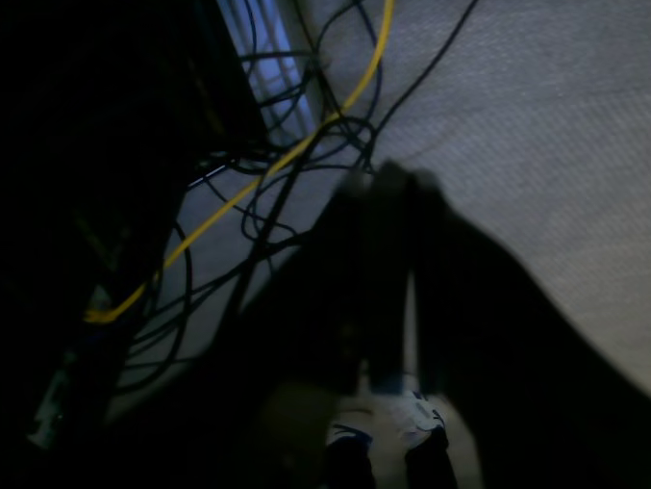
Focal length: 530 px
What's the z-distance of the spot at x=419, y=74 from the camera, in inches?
20.5 inches
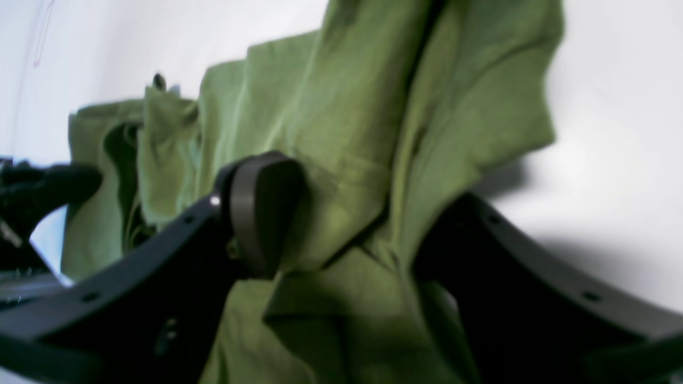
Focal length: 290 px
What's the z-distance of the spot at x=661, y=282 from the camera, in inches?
3.7 inches
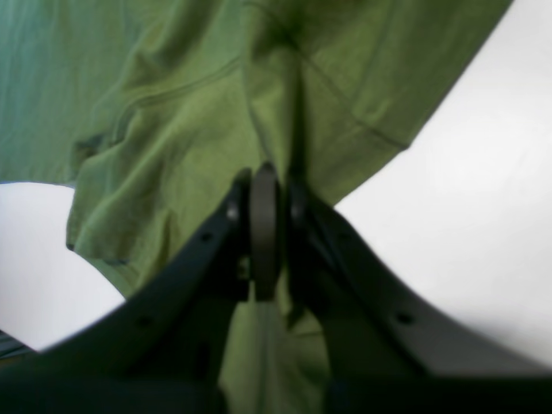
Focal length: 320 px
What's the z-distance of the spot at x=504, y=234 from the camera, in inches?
3.9 inches
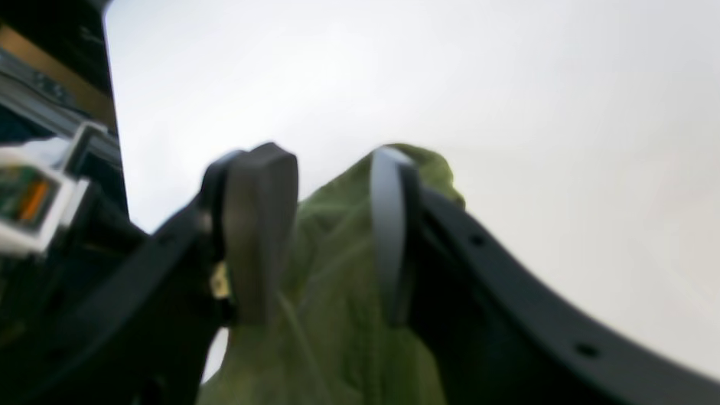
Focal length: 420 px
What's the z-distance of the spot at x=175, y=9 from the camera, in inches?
19.8 inches
